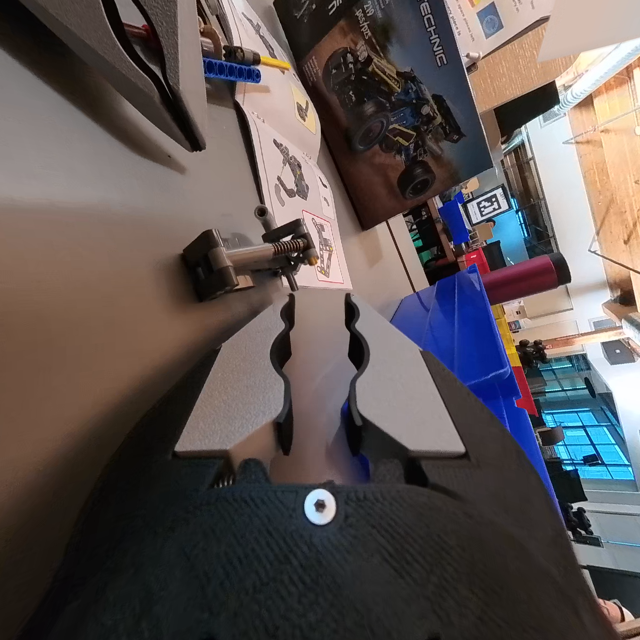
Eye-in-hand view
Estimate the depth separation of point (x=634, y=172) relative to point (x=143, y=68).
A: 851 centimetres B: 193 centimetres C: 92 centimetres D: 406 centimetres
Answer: D
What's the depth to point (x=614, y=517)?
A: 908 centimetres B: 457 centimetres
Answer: B
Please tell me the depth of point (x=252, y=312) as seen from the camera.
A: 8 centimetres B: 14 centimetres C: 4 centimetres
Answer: B
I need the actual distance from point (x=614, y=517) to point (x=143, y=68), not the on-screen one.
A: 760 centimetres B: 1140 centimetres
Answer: A
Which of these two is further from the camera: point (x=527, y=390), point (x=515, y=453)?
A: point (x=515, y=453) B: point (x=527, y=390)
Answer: B
